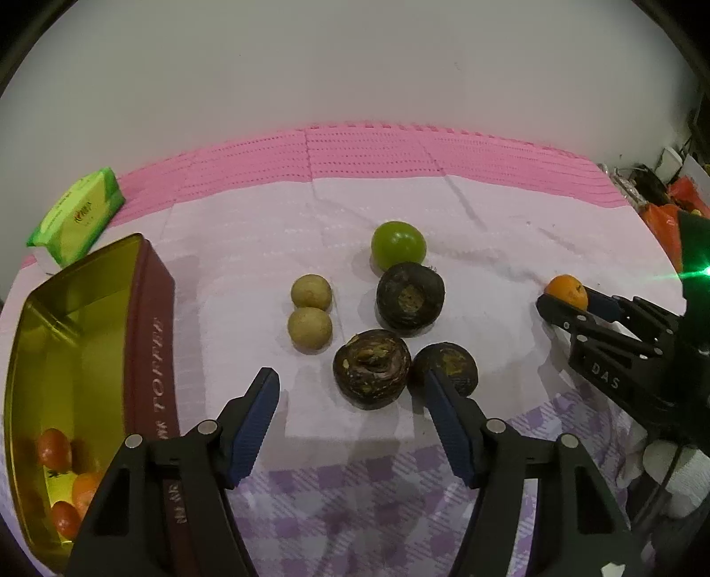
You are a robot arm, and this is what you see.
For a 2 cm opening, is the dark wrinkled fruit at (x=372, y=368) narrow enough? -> no
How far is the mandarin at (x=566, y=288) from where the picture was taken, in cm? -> I'd say 15.7 cm.
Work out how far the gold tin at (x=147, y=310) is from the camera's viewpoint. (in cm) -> Maybe 12.6 cm.
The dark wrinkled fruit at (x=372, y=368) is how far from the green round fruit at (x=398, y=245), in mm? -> It comes to 78 mm.
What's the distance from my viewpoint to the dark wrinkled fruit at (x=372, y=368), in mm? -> It's roughly 128 mm from the lens.
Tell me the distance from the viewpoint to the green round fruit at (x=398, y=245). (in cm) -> About 16.5 cm.
